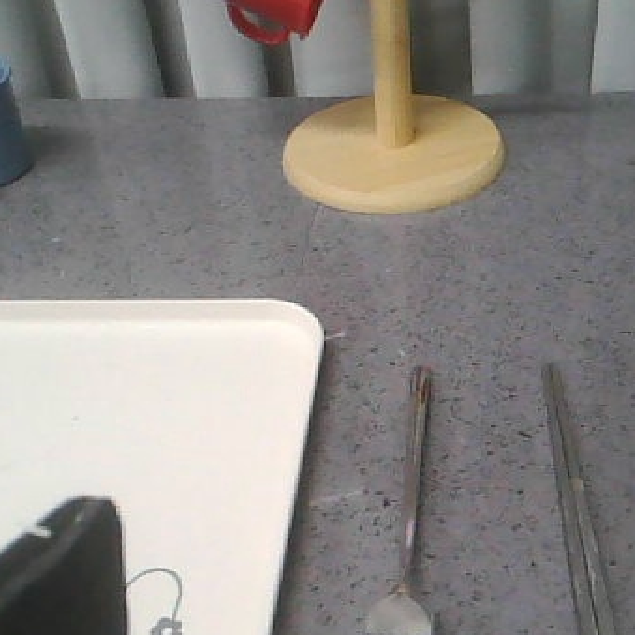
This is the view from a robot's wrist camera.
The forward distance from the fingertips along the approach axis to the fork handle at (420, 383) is 0.300 meters.
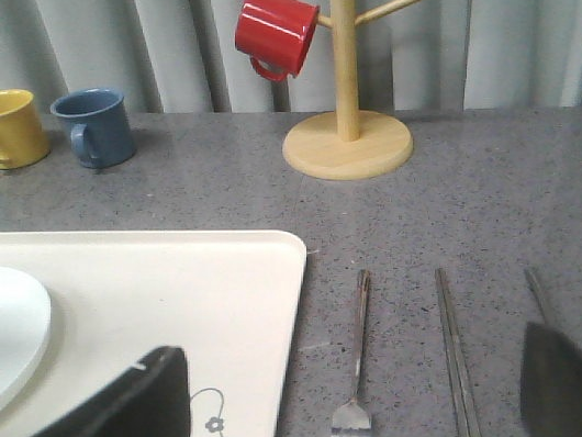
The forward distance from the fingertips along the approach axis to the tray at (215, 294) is 0.290 meters.
